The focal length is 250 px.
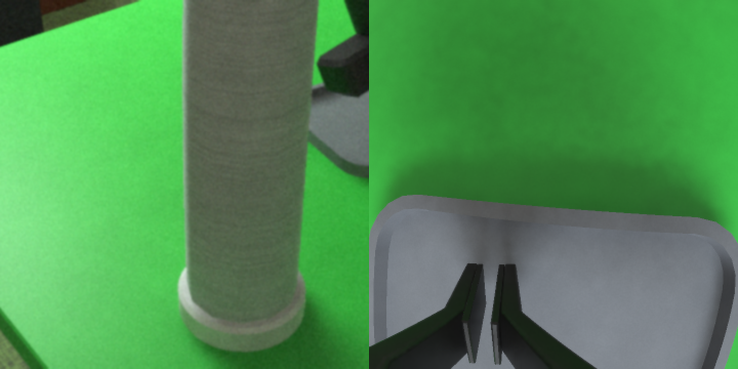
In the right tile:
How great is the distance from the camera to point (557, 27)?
0.115 meters

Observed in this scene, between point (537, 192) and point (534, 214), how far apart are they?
0.053ft

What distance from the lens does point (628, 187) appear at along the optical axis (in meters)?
0.099

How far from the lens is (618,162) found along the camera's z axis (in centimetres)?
10.1

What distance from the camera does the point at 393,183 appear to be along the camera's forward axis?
110mm

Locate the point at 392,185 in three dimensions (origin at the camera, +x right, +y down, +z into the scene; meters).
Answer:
(-0.081, 0.000, 0.110)

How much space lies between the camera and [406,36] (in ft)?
0.418

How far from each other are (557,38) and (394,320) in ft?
0.539

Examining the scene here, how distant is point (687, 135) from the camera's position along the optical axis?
0.328 ft

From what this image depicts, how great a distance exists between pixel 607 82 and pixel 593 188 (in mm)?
49

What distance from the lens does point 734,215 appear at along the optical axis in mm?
92

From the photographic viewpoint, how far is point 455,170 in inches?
4.22

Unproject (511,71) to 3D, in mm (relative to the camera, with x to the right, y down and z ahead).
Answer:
(-19, -55, 113)

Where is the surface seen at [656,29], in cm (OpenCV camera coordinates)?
(5.8, -8.0, 11.0)

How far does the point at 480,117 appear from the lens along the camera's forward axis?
0.110 m

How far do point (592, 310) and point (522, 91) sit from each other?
0.321ft
